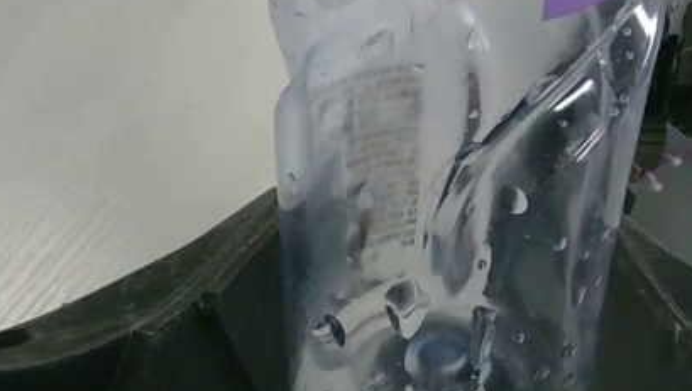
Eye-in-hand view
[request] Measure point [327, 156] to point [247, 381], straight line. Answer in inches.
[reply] 1.4
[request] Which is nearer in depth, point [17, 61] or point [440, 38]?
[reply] point [440, 38]
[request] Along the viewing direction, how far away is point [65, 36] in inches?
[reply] 13.2
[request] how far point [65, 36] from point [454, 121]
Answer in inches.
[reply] 11.1
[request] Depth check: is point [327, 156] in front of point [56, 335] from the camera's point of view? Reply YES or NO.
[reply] NO
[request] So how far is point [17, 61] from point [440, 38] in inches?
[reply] 11.1
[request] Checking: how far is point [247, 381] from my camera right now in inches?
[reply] 4.4
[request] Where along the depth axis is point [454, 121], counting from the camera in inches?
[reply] 3.6
